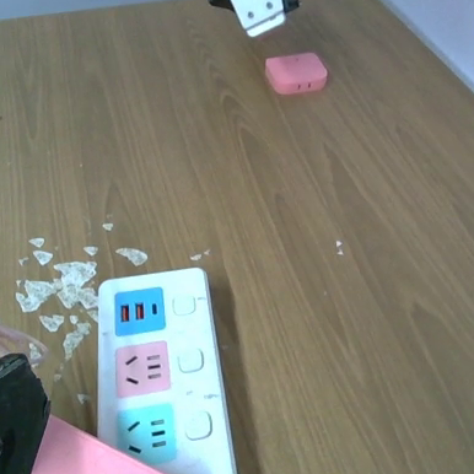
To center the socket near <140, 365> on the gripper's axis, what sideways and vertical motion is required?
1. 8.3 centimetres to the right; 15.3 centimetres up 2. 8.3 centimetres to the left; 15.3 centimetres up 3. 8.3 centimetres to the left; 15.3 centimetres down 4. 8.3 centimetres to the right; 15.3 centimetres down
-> 3.
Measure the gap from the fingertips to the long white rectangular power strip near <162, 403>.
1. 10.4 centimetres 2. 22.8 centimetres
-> 2.
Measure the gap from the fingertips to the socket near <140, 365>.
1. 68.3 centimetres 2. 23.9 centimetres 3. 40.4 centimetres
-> 2.
